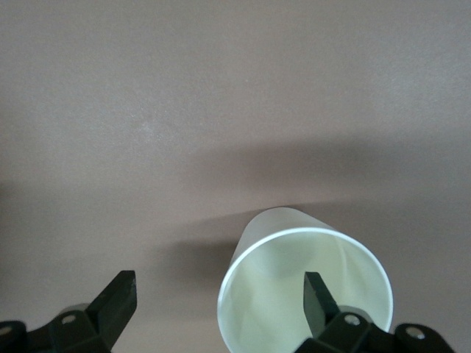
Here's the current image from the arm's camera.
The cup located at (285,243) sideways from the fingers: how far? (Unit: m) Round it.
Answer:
right 0.04 metres
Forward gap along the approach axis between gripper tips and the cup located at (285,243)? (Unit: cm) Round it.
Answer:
4 centimetres
